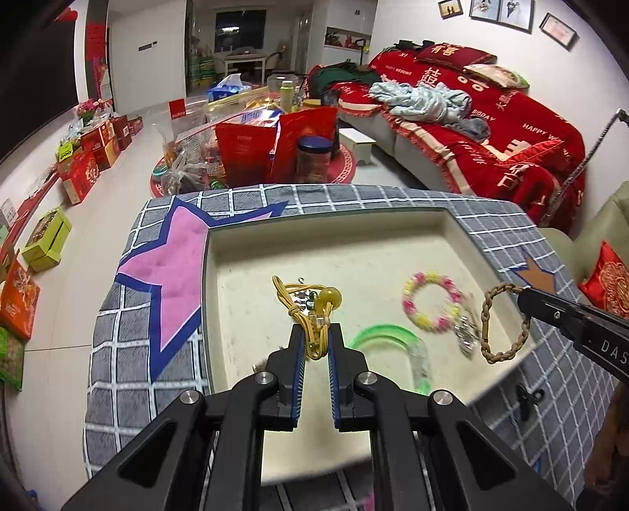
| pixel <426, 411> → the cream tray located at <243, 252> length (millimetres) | 210 |
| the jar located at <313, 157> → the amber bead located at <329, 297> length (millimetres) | 544 |
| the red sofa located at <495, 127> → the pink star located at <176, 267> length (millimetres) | 1795 |
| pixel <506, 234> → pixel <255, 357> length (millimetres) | 440 |
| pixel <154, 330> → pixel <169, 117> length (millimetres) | 658 |
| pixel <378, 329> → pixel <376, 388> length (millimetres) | 118 |
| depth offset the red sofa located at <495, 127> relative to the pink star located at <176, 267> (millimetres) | 834 |
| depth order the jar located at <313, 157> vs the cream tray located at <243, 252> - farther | jar |
